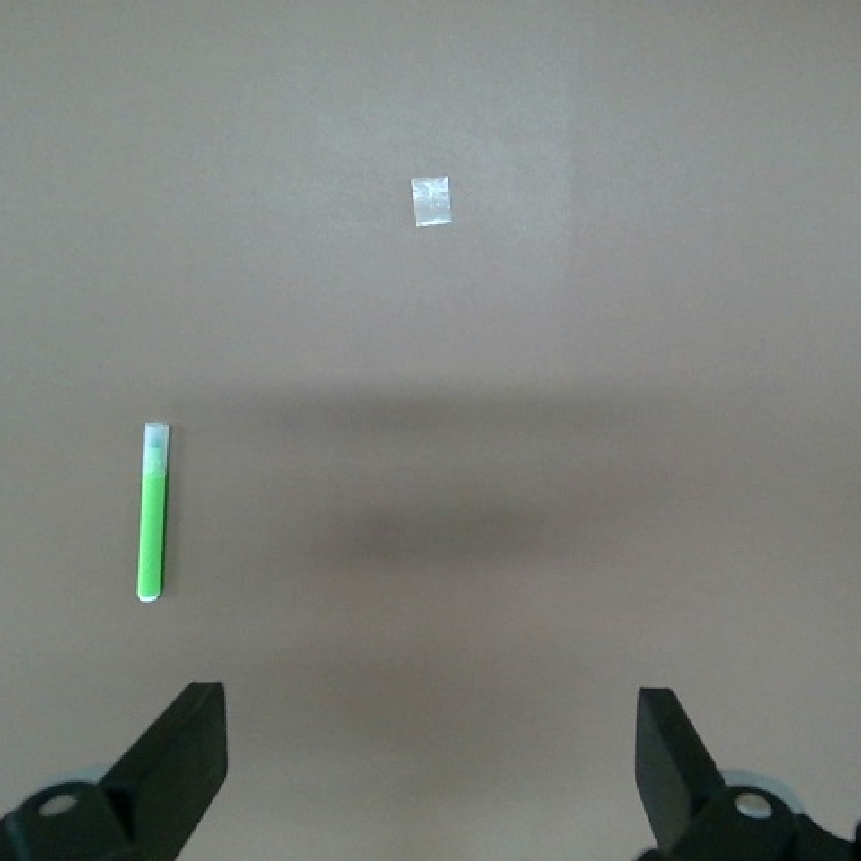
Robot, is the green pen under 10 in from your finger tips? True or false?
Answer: false
